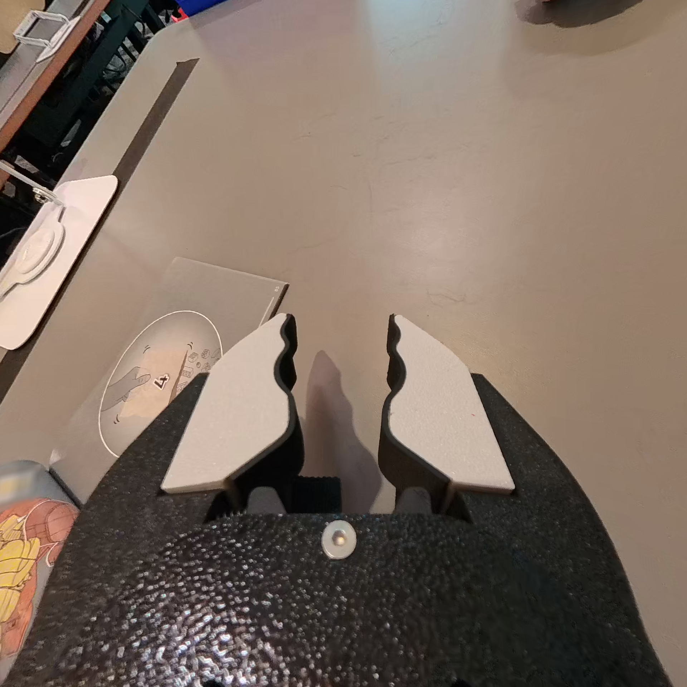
- Give me the range from the camera to the beige table located at (446,186). Round it.
- ~7 in.
- Would you say the grey booklet located at (208,297) sits under 10 in away from the camera?
- Yes.
- Please report the distance between the lens and the white flat stand located at (55,253). Round it.
- ~13 in.
- Please report the distance between the lens and point (673,311). Round it.
- ~5 in.
- How far are the beige table located at (446,186) and the grey booklet located at (208,297) from each other? Round it.
- ~7 in.
- how far away is point (297,84) from the camera in this shot
Round it.
- ~11 in.
